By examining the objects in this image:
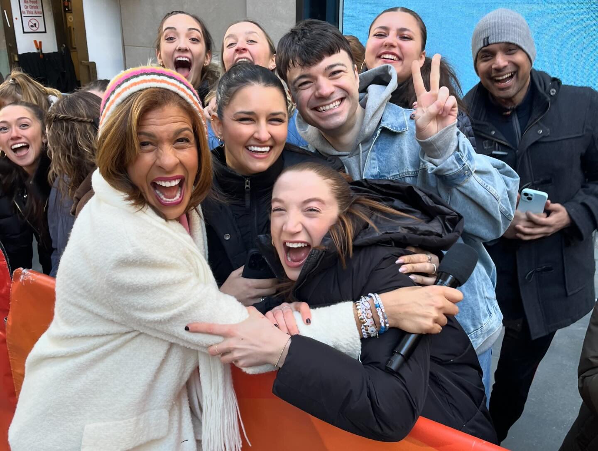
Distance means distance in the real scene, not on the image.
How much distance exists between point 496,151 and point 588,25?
3321mm

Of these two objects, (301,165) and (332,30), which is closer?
(301,165)

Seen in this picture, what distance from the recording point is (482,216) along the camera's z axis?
6.48 ft

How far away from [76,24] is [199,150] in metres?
8.16

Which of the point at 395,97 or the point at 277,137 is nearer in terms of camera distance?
the point at 277,137

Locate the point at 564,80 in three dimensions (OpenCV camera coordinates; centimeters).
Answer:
(285, -155, 511)

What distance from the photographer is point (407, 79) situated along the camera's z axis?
2.93 metres

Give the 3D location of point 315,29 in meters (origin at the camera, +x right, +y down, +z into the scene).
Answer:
(0.08, -0.89, 2.17)

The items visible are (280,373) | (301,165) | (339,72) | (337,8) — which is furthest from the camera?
(337,8)

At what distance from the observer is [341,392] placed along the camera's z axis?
4.29 feet

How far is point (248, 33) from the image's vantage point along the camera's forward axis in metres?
3.35

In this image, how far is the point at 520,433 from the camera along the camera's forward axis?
306 centimetres

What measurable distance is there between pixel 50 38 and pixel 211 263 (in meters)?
8.39

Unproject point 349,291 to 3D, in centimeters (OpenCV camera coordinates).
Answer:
(16, 21, 156)

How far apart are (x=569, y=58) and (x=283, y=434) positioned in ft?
16.7

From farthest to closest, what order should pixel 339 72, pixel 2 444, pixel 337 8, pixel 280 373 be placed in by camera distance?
pixel 337 8 > pixel 2 444 > pixel 339 72 > pixel 280 373

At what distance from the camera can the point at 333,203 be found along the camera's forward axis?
1.74 metres

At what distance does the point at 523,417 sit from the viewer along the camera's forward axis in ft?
10.5

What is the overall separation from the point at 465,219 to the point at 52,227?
2.55 meters

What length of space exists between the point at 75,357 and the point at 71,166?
1503mm

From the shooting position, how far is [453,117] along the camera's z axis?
1907 mm

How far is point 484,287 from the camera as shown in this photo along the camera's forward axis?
2.01 meters

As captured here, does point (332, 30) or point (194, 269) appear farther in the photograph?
point (332, 30)
